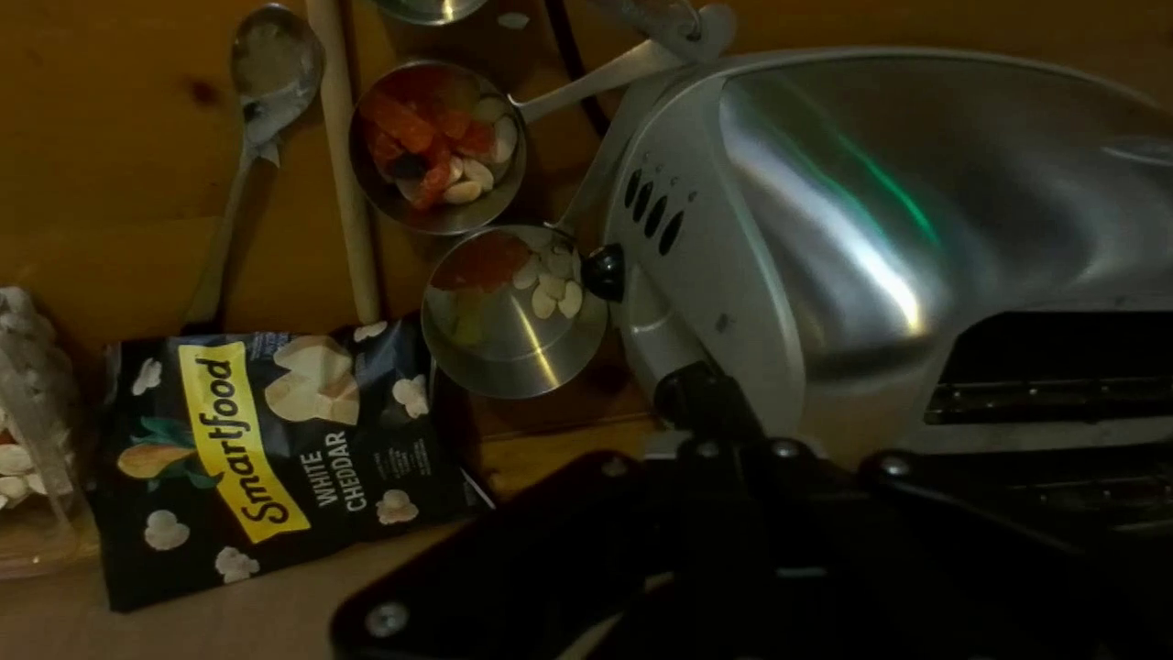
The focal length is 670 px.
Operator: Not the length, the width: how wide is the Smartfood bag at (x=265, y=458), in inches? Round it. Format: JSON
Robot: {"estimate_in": 4}
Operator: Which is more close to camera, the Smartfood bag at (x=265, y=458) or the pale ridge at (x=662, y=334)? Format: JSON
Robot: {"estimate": "pale ridge"}
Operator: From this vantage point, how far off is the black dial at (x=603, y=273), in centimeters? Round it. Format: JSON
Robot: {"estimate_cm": 27}
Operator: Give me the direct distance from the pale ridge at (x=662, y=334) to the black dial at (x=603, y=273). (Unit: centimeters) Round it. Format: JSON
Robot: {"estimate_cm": 4}
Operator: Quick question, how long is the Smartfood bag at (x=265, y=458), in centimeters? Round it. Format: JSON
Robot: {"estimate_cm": 16}
